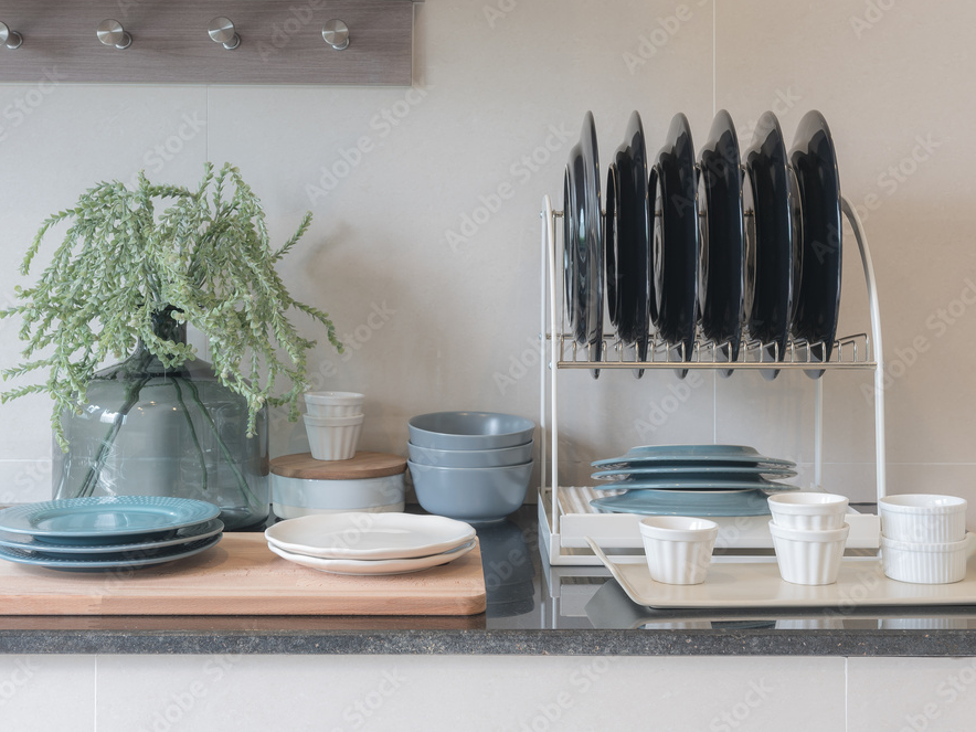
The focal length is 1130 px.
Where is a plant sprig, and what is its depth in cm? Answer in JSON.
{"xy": [155, 279], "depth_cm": 129.3}
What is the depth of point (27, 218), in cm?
151.4
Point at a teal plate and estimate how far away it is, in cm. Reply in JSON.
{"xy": [107, 548], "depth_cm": 108.2}
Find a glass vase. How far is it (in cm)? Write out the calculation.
Position in the image: (166, 438)
Endpoints: (66, 414), (267, 463)
Apparent size = √((267 - 66)² + (463 - 414)²) = 207 px
True size ≈ 24.1 cm
Depth = focal length × true size / apparent size = 1130 × 24.1 / 207 = 131.6 cm
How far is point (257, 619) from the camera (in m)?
1.041
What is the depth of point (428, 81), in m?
1.503
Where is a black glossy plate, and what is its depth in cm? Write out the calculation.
Position in the image: (818, 234)
Endpoints: (814, 110), (818, 373)
Apparent size = √((818 - 814)² + (373 - 110)²) = 263 px
True size ≈ 28.6 cm
Depth = focal length × true size / apparent size = 1130 × 28.6 / 263 = 122.9 cm
